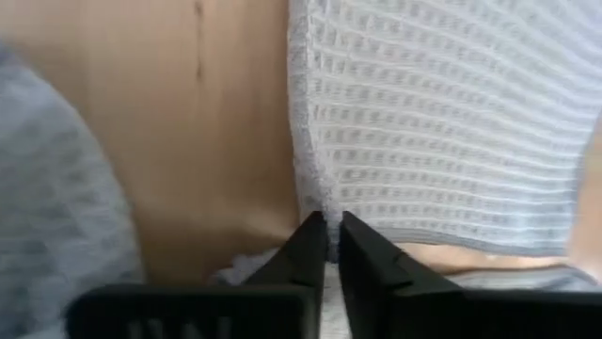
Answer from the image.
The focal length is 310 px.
- The spot at column 433, row 125 nearer to the lens than the spot at column 23, row 25?
- no
- how far apart the spot at column 103, row 184 and the spot at column 245, row 137
- They're about 0.04 m apart.
- What depth would a depth sensor at the camera report for the spot at column 473, row 31?
- The camera is 0.12 m from the spot at column 473, row 31.
- the depth at the spot at column 245, row 137?
- Estimated at 0.10 m.
- Estimate the distance that separates the spot at column 473, row 31 and the spot at column 23, row 25.
- Close to 0.14 m.
- How far from the camera would you say the spot at column 103, row 184 is?
- Its depth is about 0.08 m.
- Tell me if the spot at column 148, row 37 is farther away than the spot at column 441, row 267.
- no
- In three-dimensional space, how far apart are the spot at column 441, row 267 and the spot at column 148, row 37?
- Close to 0.17 m.
